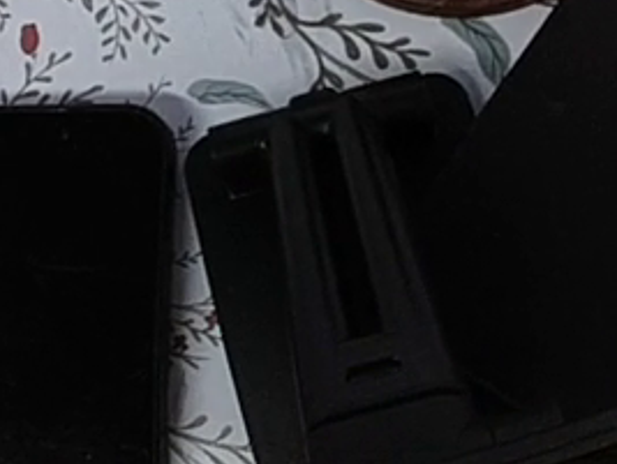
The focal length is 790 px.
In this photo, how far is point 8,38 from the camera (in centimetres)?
20.7

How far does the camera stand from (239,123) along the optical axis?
0.596 ft

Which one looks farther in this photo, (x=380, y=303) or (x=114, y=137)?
(x=114, y=137)

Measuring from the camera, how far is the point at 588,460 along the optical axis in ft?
0.291

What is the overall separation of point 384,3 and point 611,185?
73mm

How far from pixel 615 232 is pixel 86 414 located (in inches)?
5.10

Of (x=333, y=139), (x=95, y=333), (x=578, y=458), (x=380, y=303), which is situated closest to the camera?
(x=578, y=458)

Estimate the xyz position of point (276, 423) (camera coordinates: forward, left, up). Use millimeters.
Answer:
(175, 8, -43)

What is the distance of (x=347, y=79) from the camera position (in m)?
0.193

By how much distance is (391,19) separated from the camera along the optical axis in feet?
0.634

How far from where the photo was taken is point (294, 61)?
19.5cm

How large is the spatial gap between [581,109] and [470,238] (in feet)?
0.131

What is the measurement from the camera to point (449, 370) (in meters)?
0.113

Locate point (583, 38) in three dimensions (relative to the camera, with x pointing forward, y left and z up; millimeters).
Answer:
(174, -65, 45)

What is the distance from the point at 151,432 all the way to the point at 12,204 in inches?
2.60

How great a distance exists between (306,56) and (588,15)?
71 mm

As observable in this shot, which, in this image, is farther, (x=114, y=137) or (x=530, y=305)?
(x=114, y=137)

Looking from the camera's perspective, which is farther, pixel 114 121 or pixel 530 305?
pixel 114 121

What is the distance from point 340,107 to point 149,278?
6.1 centimetres

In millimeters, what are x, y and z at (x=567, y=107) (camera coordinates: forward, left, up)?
(172, -59, 28)

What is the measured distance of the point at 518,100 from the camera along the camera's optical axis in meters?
0.173

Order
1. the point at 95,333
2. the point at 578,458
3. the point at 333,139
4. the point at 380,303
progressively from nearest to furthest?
the point at 578,458
the point at 380,303
the point at 333,139
the point at 95,333

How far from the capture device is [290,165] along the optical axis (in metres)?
0.155
